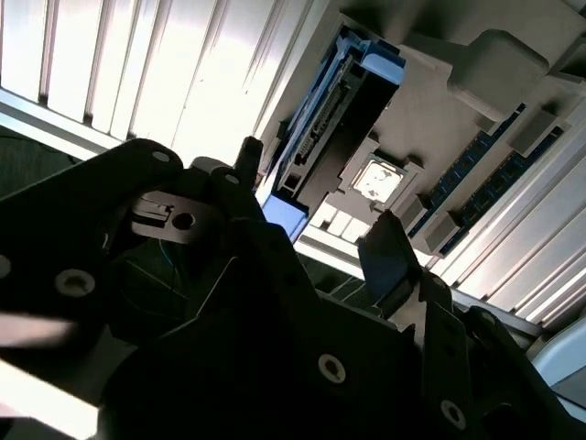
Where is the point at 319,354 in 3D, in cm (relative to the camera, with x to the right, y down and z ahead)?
(0.5, 2.5, 6.6)

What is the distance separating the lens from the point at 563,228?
13.59 inches

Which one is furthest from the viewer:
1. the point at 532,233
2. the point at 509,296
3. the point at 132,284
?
the point at 132,284

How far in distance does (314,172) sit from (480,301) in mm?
326

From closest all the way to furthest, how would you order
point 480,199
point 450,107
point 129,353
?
point 129,353, point 450,107, point 480,199

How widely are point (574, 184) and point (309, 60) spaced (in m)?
0.262

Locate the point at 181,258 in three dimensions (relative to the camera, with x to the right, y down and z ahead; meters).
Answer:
(-0.031, 0.012, 0.102)

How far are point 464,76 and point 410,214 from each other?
185 mm

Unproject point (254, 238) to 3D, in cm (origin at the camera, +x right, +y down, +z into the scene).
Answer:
(-0.9, 0.5, 8.8)

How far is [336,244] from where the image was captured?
1.223 ft

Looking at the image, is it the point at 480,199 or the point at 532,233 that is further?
the point at 532,233

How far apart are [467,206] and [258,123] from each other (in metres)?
0.200

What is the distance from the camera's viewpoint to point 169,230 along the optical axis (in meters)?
0.102

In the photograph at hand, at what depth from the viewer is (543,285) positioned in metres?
0.380

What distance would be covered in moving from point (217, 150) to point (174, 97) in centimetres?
5.7

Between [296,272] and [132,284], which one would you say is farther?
[132,284]

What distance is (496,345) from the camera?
105 mm

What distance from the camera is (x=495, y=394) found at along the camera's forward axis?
9.3cm

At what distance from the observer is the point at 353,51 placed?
15.3 cm

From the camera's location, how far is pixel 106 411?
0.172ft

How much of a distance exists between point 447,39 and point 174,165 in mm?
249

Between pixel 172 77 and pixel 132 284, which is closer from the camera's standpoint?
pixel 172 77

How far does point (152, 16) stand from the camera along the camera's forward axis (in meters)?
0.275
